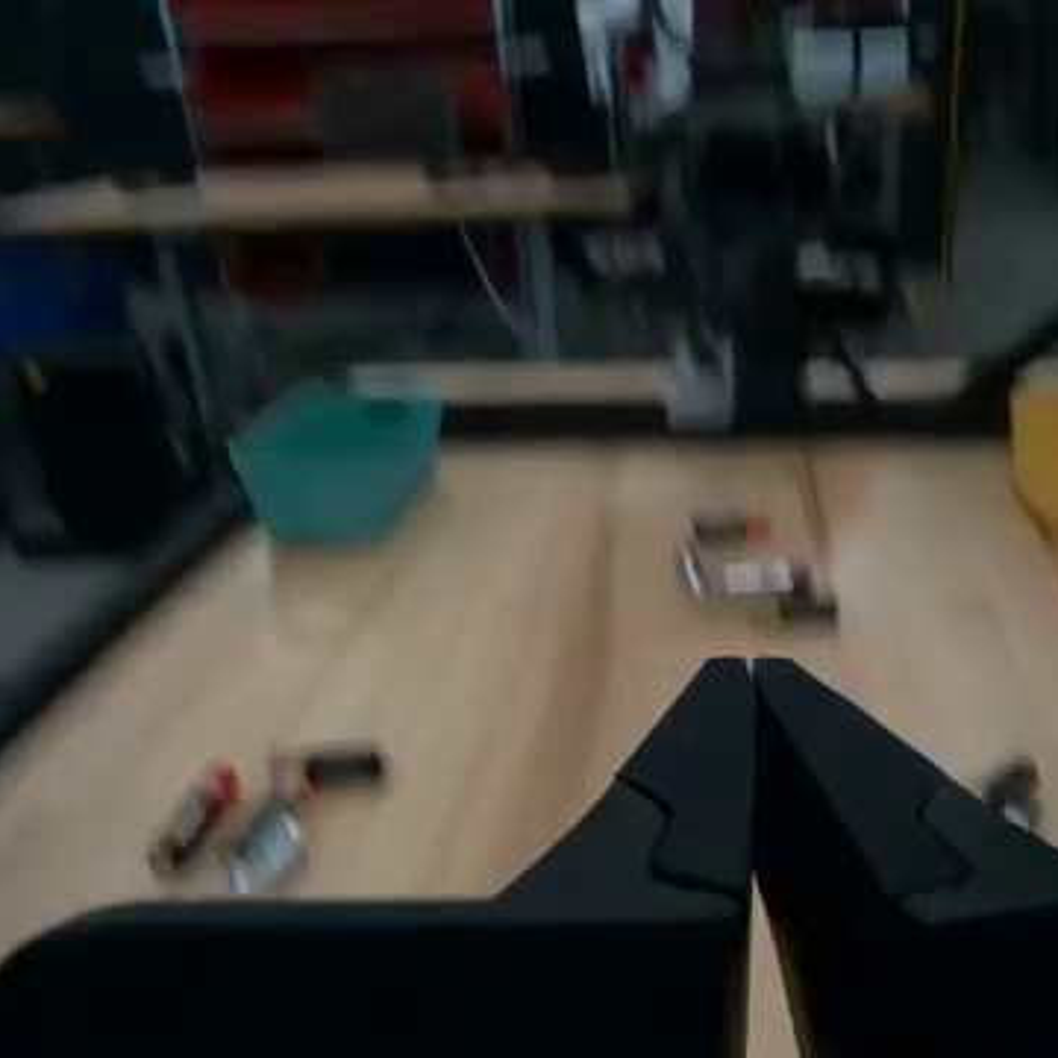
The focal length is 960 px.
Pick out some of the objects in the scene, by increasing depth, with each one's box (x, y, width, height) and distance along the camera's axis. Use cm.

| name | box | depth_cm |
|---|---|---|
| battery | [223, 796, 83, 97] | 36.4 |
| battery | [147, 764, 94, 112] | 39.4 |
| battery | [273, 744, 112, 47] | 41.1 |
| battery | [720, 558, 91, 42] | 54.1 |
| teal plastic bin | [229, 382, 212, 162] | 60.9 |
| battery | [691, 508, 79, 39] | 61.3 |
| red storage bin | [191, 47, 317, 106] | 338.1 |

